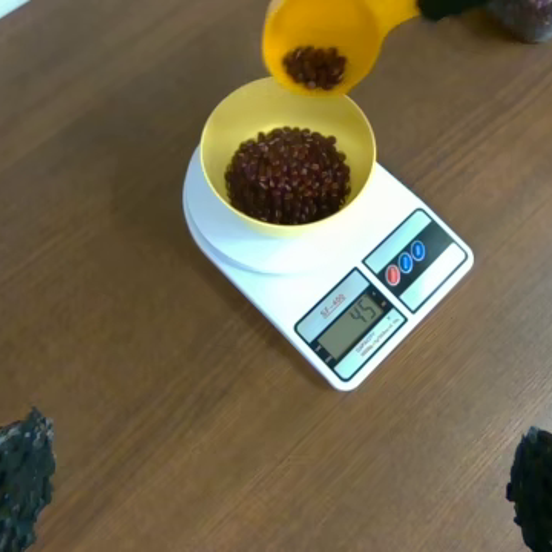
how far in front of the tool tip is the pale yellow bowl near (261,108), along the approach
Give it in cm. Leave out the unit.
32.2
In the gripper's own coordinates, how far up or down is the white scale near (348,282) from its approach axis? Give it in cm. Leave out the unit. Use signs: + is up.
-9.7
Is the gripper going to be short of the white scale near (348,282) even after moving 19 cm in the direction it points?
yep
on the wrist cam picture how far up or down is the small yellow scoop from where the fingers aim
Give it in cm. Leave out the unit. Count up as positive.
7.6
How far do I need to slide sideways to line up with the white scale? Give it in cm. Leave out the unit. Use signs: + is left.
-4.3
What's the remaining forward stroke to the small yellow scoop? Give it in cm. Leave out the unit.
23.0
